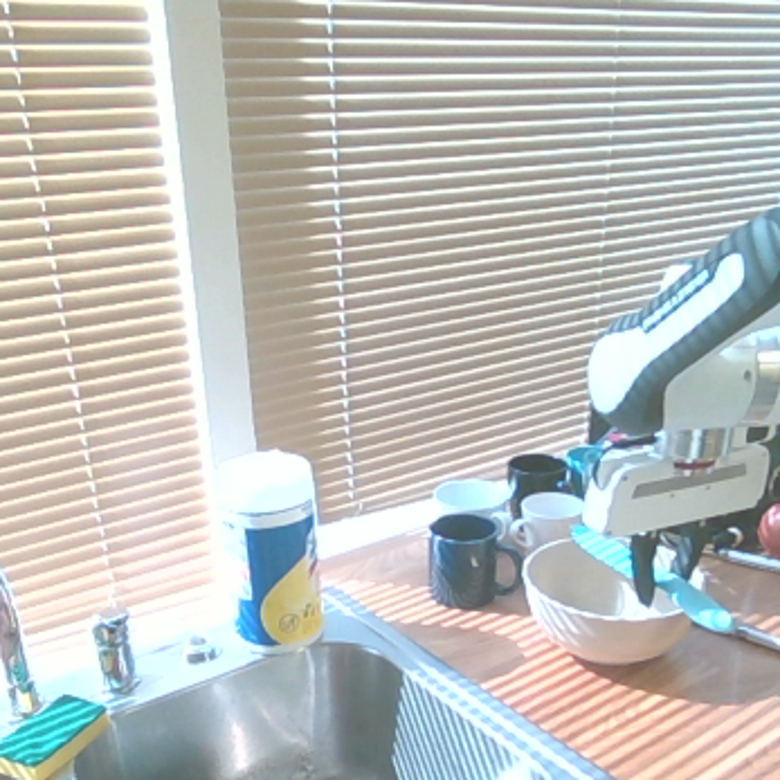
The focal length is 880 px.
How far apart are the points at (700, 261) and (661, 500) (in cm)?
30.5
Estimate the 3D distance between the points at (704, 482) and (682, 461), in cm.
6.3
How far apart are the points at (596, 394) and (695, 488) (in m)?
0.211
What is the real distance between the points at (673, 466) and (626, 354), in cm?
19.9
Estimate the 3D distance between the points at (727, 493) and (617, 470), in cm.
14.2
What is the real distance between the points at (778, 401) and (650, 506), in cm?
17.6
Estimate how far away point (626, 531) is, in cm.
84.6
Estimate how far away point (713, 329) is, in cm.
58.7
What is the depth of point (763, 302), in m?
0.550
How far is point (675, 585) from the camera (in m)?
0.936
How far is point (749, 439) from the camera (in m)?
0.836
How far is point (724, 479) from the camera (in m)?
0.868
